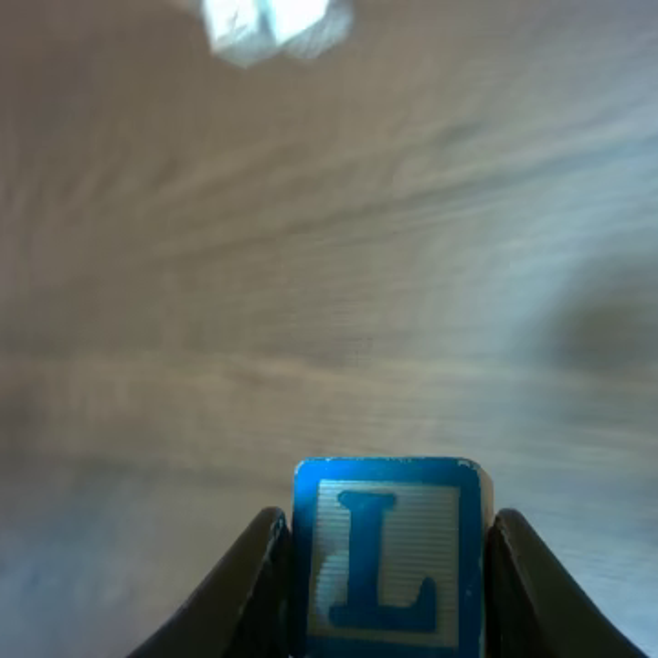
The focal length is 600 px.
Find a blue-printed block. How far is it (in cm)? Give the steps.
Position in the image: (390, 514)
Edge pixels: (297, 557), (481, 557)
Apparent size = 481 − 297 = 184 px
Real size ≈ 2.7 cm
Distance = focal length × real size / apparent size = 600 × 2.7 / 184 = 8.8 cm
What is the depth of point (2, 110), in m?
0.410
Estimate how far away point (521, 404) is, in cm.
29.9
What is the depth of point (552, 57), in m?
0.279
